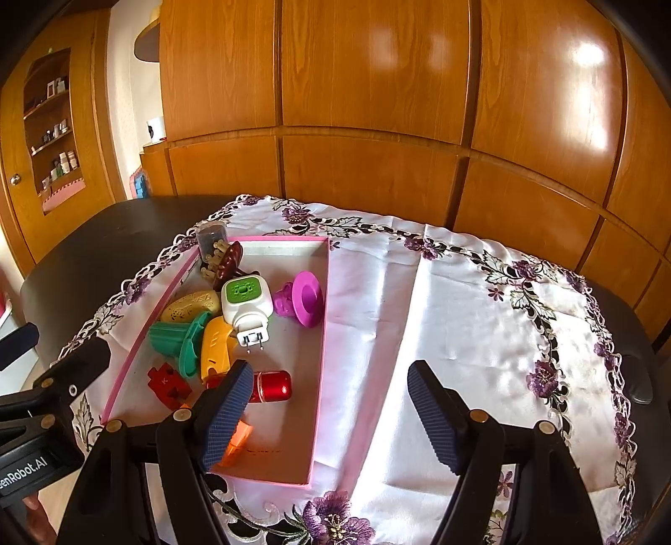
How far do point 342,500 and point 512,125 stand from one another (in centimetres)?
59.7

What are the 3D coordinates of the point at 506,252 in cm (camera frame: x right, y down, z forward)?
(33.6, -7.7, 40.2)

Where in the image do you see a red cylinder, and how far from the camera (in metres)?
[270,387], 0.185 metres

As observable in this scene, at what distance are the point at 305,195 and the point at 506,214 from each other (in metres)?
0.45

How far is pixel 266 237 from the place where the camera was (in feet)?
1.15

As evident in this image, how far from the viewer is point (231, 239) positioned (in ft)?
1.16

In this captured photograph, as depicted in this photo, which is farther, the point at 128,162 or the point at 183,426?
the point at 128,162

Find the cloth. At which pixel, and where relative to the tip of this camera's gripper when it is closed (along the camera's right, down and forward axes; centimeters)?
(482, 336), offset (18.3, 1.5, 14.0)

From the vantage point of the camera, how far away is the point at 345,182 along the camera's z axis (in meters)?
0.51

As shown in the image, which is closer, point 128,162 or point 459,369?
point 459,369

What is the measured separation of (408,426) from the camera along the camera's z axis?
193mm

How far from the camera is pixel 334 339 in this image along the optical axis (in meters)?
0.26

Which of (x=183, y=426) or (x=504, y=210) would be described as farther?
(x=504, y=210)

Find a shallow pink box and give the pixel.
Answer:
[321,347]

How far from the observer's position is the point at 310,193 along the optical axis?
1.813 ft

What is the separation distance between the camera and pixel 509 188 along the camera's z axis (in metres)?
0.40

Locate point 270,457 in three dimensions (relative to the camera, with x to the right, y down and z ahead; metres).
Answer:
(-0.045, 0.126, 0.166)

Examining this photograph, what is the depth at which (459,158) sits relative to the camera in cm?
40.4

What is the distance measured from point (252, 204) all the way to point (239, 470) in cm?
49.4

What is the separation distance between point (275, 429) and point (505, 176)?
1.829 ft
